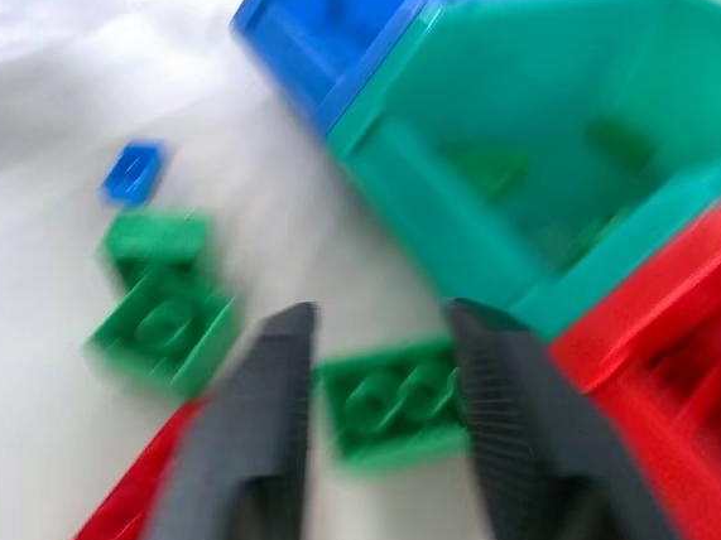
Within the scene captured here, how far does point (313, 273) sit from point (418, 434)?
0.296ft

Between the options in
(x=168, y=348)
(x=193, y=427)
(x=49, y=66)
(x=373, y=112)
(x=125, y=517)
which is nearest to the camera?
(x=193, y=427)

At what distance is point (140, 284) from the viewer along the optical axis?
0.155m

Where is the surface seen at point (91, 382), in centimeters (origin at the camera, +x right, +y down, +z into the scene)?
(-9.0, 3.8, 16.4)

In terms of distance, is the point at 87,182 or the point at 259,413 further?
the point at 87,182

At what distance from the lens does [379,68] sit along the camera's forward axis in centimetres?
18.8

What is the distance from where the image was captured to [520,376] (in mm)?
70

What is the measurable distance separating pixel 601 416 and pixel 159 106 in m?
0.271

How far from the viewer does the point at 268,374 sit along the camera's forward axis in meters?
0.071

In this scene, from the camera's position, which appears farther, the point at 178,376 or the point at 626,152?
the point at 626,152

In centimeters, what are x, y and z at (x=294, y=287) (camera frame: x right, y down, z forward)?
(-2.6, 0.7, 19.8)

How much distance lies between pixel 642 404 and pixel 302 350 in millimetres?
90

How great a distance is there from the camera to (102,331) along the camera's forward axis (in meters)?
0.144

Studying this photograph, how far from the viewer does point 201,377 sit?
15.5cm

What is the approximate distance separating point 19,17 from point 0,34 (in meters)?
0.024

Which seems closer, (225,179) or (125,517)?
(125,517)

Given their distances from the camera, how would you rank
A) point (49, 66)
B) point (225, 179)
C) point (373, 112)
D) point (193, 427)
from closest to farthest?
1. point (193, 427)
2. point (373, 112)
3. point (225, 179)
4. point (49, 66)

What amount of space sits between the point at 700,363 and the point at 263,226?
0.167 meters

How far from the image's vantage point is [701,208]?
0.394 ft

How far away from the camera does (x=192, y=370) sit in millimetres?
147

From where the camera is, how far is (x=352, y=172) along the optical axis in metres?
0.193

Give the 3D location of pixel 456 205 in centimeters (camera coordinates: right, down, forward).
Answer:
(3.0, -2.1, 15.8)

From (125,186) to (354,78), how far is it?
0.348 ft
